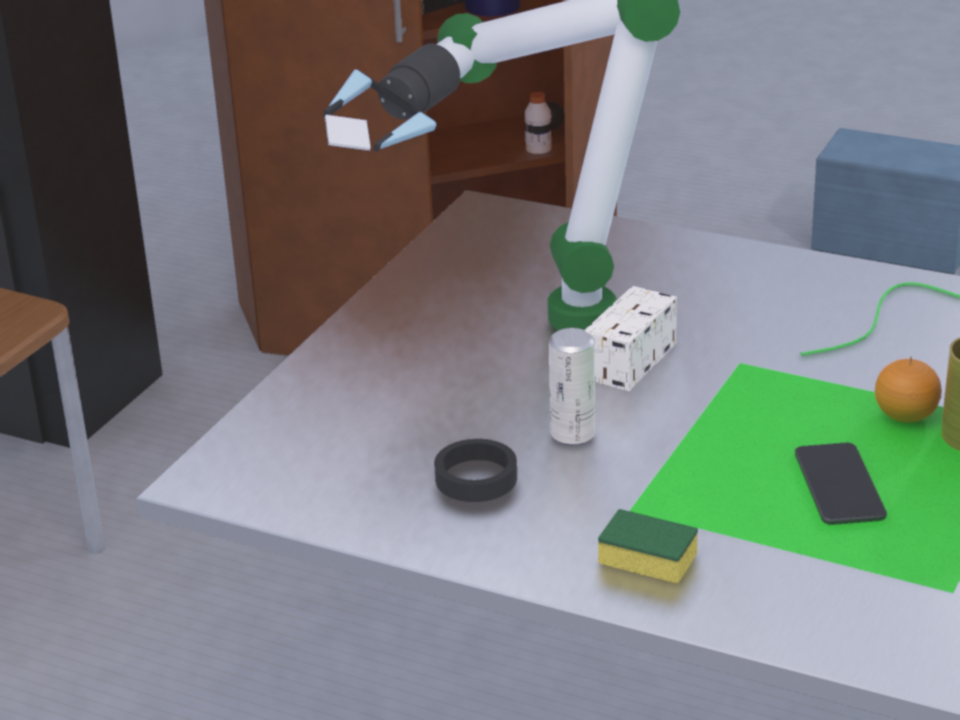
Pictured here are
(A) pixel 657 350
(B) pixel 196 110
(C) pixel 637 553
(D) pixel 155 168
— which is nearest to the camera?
(C) pixel 637 553

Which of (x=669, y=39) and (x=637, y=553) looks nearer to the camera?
(x=637, y=553)

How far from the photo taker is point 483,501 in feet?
7.168

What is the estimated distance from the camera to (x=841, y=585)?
6.652 feet

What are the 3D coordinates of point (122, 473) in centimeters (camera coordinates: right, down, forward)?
(-63.8, 20.3, 342.8)

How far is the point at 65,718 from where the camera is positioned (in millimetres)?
2866

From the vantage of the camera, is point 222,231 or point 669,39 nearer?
point 222,231

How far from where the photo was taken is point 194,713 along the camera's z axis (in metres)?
2.865

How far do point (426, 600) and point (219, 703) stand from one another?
15.18 inches

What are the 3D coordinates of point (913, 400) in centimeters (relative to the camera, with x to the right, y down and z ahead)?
(50.8, 4.7, 224.9)

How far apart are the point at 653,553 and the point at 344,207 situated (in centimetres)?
165.6

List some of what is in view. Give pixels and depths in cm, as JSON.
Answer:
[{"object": "tile", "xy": [347, 132], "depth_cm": 233.6}, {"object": "sponge", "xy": [647, 545], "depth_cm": 204.2}]

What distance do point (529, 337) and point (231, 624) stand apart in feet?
2.758

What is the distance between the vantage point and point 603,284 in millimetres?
2470

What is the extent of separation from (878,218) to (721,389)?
170.0 cm

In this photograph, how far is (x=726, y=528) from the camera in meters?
2.122

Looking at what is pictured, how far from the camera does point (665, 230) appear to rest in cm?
275.0

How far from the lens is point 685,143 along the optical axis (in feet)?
14.933
